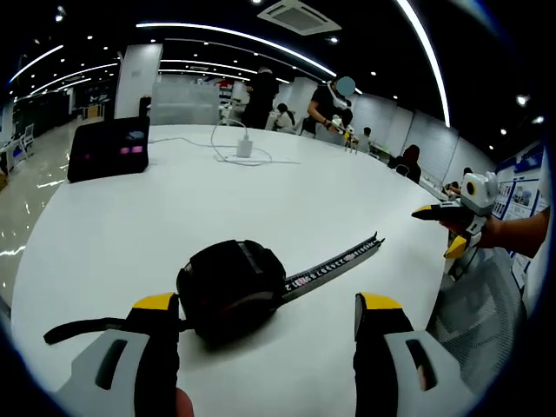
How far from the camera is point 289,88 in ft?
18.891

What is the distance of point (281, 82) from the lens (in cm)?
585.3

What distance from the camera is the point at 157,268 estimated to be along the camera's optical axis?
0.177 metres

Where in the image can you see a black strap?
(82,328)

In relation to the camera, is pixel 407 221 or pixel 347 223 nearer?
pixel 347 223

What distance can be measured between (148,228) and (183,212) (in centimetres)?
6.6

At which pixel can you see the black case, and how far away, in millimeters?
[233, 287], 102 millimeters

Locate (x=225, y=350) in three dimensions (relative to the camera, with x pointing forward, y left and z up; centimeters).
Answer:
(12.6, 4.2, -12.5)

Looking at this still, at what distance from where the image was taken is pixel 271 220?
1.029 ft

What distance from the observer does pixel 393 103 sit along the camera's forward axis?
4476mm

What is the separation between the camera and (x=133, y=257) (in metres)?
0.175

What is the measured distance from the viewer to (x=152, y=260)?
0.184 meters

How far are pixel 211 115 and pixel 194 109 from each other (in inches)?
4.95

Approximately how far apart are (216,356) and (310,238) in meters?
0.225

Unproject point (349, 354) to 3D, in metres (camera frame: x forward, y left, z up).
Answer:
(0.139, -0.082, -0.153)

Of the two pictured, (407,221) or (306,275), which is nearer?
(306,275)

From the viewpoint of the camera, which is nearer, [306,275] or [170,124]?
[306,275]

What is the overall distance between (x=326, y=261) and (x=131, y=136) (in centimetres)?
48.3

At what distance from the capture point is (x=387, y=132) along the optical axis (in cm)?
501.0
